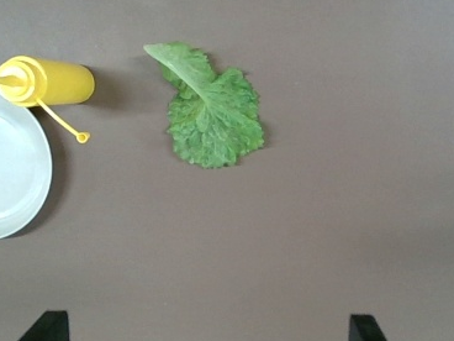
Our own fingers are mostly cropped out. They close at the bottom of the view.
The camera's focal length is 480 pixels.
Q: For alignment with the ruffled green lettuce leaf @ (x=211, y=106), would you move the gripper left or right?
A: left
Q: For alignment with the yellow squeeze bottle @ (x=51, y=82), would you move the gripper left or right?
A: left
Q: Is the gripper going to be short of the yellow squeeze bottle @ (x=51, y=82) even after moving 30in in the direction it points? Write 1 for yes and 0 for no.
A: 0
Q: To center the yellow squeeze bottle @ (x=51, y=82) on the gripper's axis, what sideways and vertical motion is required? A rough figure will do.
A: left: 7in, then up: 4in
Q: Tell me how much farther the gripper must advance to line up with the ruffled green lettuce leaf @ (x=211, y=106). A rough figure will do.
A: about 16in
